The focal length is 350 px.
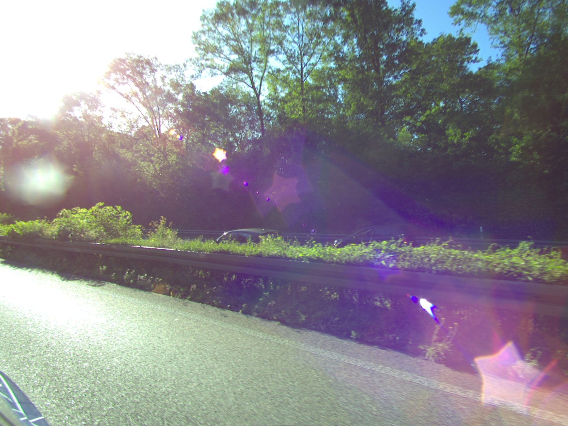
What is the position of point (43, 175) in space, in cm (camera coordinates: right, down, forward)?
(-3636, -544, 5409)

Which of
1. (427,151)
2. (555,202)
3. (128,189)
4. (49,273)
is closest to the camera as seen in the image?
(49,273)

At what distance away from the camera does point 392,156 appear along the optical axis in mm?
22515

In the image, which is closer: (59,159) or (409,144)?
(409,144)

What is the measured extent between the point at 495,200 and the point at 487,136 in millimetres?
6183

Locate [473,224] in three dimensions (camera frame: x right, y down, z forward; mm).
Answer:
(10353, 616, 19204)

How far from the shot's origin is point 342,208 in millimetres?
24829

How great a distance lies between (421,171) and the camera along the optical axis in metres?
20.8

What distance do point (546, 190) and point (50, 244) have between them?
2132 centimetres

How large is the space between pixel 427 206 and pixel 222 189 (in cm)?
1787

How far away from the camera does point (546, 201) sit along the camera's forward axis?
1710 cm

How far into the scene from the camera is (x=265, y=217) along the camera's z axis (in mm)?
28745

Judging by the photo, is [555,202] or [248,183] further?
[248,183]

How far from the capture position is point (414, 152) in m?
22.3

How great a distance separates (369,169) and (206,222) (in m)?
16.1

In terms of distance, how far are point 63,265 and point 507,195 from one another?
780 inches

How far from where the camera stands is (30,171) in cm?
5418

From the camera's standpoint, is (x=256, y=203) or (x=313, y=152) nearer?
(x=313, y=152)

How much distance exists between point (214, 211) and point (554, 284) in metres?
30.9

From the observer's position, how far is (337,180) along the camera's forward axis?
94.7ft

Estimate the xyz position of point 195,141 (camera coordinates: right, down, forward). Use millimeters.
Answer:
(-12438, -9666, 49712)

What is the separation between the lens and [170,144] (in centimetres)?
4943

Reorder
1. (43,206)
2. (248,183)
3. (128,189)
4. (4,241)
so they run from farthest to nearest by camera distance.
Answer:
(43,206) → (128,189) → (248,183) → (4,241)
